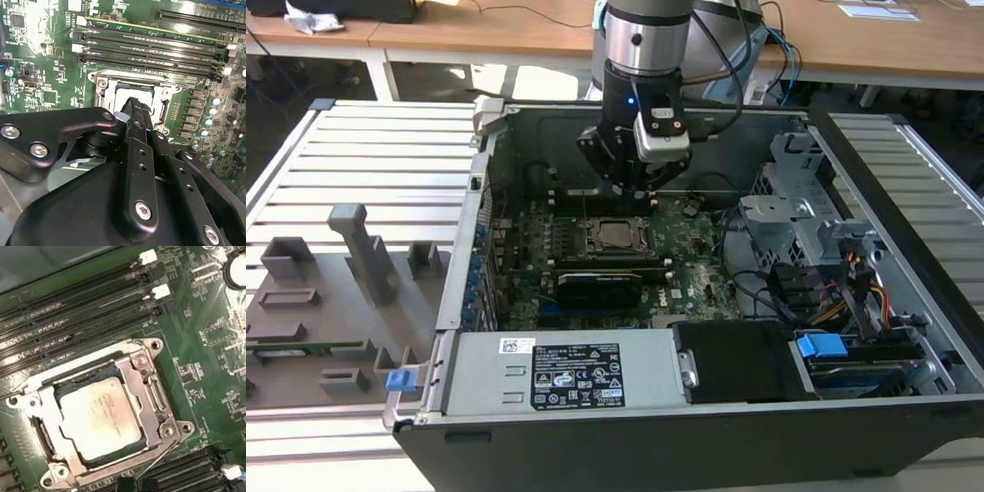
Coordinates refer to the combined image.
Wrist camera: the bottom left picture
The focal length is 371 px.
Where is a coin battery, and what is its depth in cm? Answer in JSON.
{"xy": [243, 270], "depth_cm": 21.9}
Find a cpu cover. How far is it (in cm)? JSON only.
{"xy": [120, 459], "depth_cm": 22.5}
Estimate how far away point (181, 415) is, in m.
0.23
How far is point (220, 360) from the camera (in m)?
0.23
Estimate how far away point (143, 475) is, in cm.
22.9
